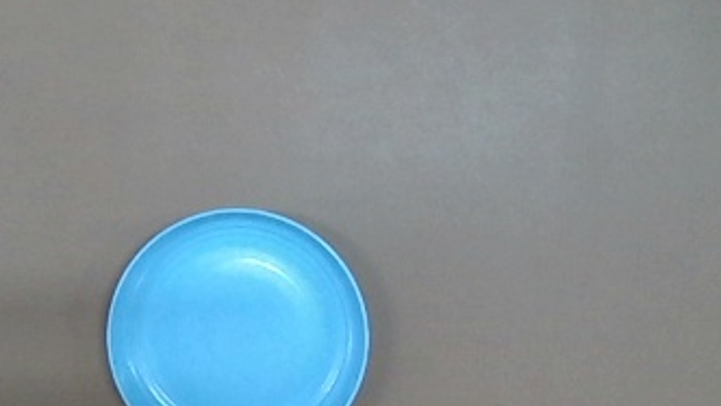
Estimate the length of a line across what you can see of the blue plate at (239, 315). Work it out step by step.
Physical size: about 19.7 cm
Opposite edges: (107, 337), (368, 337)
Apparent size = 368 - 107 = 261 px
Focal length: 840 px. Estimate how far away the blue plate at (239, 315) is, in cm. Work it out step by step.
Depth = focal length * physical size / apparent size = 840 * 19.7 / 261 = 63.4 cm
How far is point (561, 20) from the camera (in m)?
0.626
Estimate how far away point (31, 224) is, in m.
0.658
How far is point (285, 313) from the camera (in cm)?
65.0
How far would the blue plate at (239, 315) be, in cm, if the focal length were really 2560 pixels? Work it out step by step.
Depth = focal length * physical size / apparent size = 2560 * 19.7 / 261 = 193.2 cm
